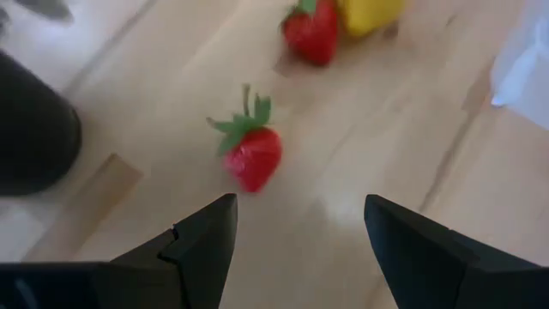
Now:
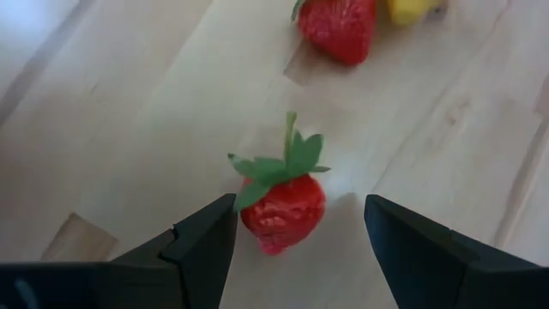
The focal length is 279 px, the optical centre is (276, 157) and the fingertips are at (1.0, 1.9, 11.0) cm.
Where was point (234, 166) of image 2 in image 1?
[214, 126]
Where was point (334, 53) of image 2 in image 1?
[307, 55]
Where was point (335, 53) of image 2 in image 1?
[308, 55]
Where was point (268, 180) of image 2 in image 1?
[239, 132]
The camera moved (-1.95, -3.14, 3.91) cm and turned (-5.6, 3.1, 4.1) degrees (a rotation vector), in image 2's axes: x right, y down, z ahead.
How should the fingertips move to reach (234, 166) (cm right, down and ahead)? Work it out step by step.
Same point in image 1: (214, 126)
Lens distortion: small
Without the rotation = (214, 126) rotated by (5.6, -3.1, -4.1) degrees = (194, 103)
Disparity in y = 103 - 166 = -63 px
Pixels from centre = 103 - 157 = -54 px
Depth = (focal length * move down - pixels from centre * move ahead) / disparity = (279 * (-3.14) - (-54) * 3.91) / (-63) = (-876.06 - (-211.14)) / (-63) = -664.92 / (-63) = 10.6 cm
Right of the camera = (x - centre x) * depth / focal length = (234 - 276) * 10.6 / 279 = -1.6 cm
Down from the camera = (y - centre y) * depth / focal length = (166 - 157) * 10.6 / 279 = 0.3 cm
From the fingertips = (right, down, depth) - fingertips = (-1.6, 0.3, 10.6) - (1.0, 1.9, 11.0) = (-2.6, -1.6, -0.4) cm
Is that point where the fingertips would close? maybe
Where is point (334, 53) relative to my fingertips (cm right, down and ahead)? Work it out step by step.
Same point in image 1: (307, 55)
Lens distortion: small
Without the rotation = (307, 55) rotated by (5.6, -3.1, -4.1) degrees = (284, 22)
Disparity in x = 284 - 334 = -50 px
Pixels from centre = 284 - 276 = 8 px
Depth = (focal length * move right - pixels from centre * move ahead) / disparity = (279 * (-1.95) - 8 * 3.91) / (-50) = (-544.05 - 31.28) / (-50) = -575.33 / (-50) = 11.5 cm
Right of the camera = (x - centre x) * depth / focal length = (334 - 276) * 11.5 / 279 = 2.4 cm
Down from the camera = (y - centre y) * depth / focal length = (53 - 157) * 11.5 / 279 = -4.3 cm
From the fingertips = (right, down, depth) - fingertips = (2.4, -4.3, 11.5) - (1.0, 1.9, 11.0) = (1.4, -6.2, 0.5) cm
Is that point where the fingertips would close? no
